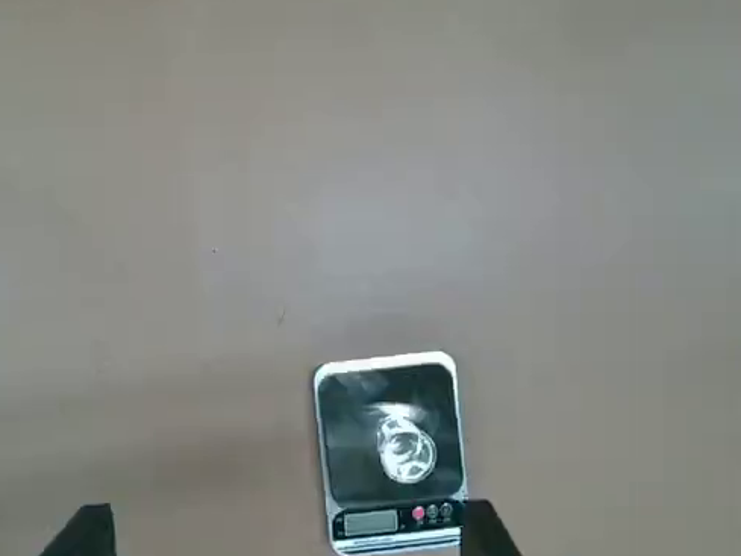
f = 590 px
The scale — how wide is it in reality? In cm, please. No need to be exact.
14cm

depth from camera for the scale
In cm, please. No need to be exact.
59cm

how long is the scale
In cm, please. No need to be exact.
20cm

